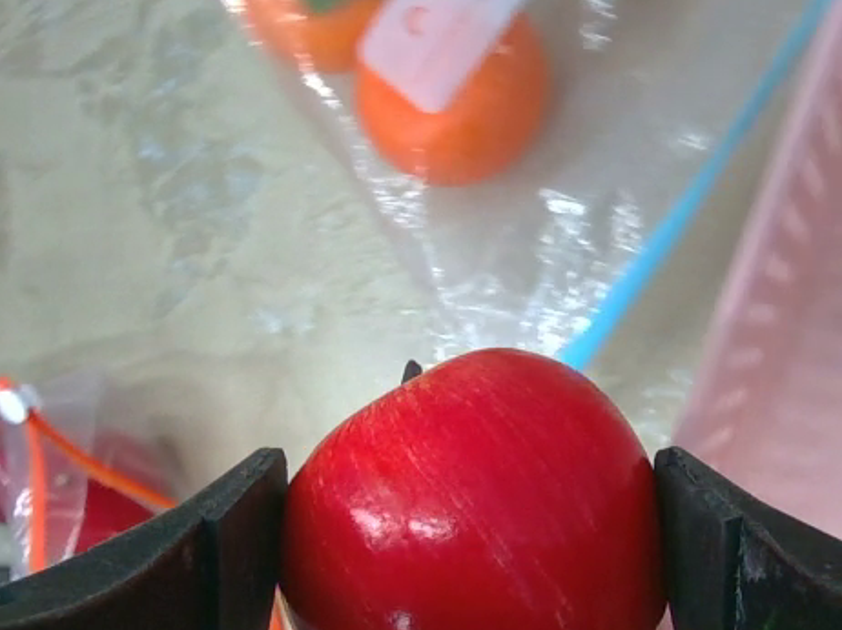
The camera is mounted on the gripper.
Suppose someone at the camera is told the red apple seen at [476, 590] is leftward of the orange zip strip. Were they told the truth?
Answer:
no
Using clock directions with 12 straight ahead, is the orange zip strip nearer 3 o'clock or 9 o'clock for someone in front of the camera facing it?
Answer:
3 o'clock
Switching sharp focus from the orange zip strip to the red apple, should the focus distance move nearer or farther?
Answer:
nearer
